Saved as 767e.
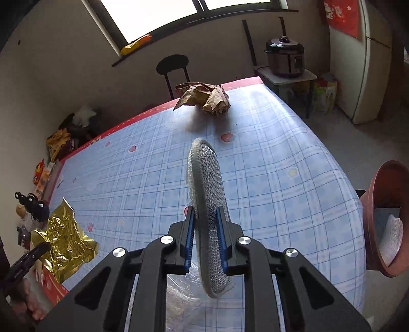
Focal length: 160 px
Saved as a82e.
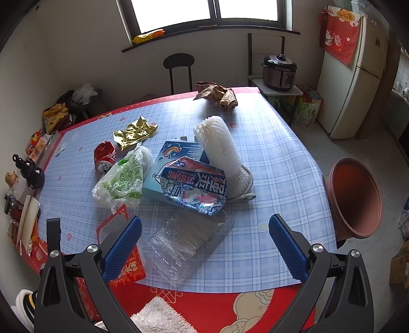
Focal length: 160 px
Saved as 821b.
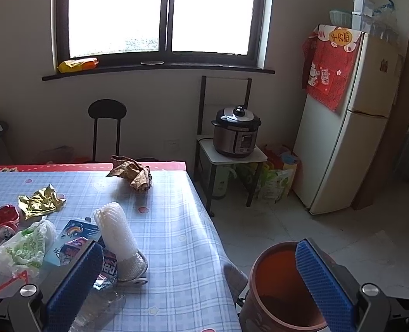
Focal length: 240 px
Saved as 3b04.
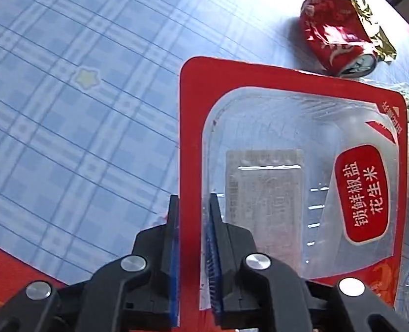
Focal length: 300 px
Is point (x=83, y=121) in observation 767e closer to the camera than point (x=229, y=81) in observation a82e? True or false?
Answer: True
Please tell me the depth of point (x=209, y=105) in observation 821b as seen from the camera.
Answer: 1666 mm
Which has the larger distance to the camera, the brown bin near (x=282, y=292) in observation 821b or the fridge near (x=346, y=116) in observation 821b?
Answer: The fridge
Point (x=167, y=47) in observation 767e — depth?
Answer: 884 mm
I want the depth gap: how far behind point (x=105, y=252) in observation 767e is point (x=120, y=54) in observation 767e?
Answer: 597 mm
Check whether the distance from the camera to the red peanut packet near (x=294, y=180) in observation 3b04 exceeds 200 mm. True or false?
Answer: False
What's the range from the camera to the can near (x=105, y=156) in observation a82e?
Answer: 421 mm
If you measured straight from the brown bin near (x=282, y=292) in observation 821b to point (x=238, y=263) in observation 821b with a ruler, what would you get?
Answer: 728 mm
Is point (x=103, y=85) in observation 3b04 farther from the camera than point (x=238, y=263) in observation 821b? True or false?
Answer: False
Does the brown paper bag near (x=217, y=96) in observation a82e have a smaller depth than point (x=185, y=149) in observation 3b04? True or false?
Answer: False
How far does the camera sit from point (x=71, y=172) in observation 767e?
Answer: 546 mm
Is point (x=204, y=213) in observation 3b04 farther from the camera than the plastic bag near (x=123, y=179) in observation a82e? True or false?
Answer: False
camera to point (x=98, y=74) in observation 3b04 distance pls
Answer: 197 mm
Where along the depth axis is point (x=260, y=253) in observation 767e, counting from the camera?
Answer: 66 mm
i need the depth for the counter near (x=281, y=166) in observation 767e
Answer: 233 mm
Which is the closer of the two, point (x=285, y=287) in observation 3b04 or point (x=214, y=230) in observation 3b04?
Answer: Point (x=285, y=287) in observation 3b04
